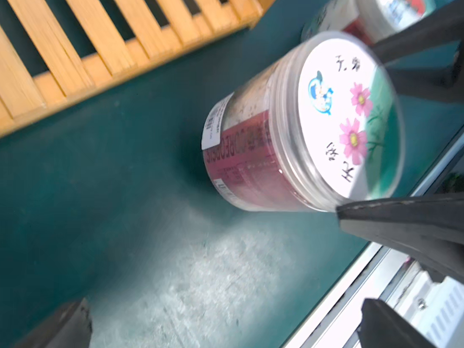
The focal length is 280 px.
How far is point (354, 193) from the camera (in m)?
0.128
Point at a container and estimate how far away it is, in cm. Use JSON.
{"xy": [304, 137], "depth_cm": 12.0}
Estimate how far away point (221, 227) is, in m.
0.220
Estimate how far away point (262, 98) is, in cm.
14.1
